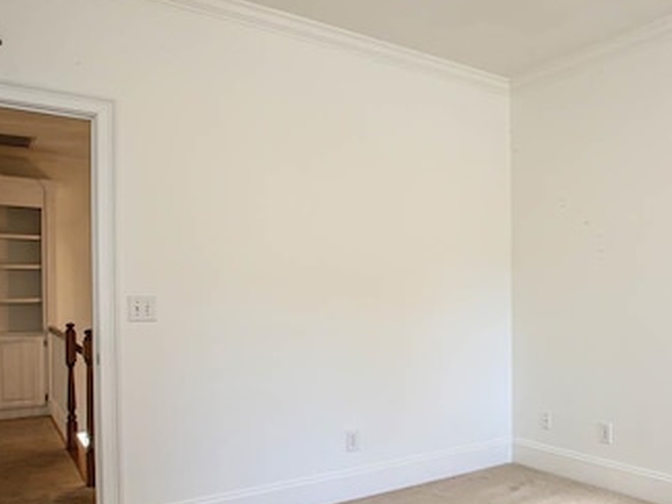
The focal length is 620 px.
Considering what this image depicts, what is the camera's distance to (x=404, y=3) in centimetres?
334

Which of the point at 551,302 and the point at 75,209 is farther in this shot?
the point at 75,209

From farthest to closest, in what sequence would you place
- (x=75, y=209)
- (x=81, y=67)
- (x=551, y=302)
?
(x=75, y=209), (x=551, y=302), (x=81, y=67)

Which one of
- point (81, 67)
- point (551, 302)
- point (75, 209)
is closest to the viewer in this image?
point (81, 67)

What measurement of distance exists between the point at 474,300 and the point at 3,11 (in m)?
2.91

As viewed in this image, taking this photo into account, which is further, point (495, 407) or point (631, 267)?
point (495, 407)

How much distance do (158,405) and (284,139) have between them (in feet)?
5.09

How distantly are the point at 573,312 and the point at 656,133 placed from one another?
47.5 inches

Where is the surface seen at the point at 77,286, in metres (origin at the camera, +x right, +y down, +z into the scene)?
(-2.56, 0.39, 6.95)

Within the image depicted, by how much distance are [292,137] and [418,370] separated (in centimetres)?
162

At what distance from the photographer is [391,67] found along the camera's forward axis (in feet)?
13.0

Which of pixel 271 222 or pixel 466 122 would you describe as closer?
pixel 271 222

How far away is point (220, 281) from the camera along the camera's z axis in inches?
133

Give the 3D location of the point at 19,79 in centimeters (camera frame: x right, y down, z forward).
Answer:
(-132, -72, 307)

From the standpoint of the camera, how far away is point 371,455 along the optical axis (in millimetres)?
3719

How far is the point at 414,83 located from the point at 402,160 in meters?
0.51

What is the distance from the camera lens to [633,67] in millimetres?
3489

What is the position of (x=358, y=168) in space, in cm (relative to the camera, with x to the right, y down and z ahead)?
(16, -49, 381)

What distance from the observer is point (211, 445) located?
3301mm

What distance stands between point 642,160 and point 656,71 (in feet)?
1.63

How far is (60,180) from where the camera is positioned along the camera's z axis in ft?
25.1

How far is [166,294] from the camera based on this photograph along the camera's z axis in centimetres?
326

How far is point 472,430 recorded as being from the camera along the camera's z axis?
4.09m
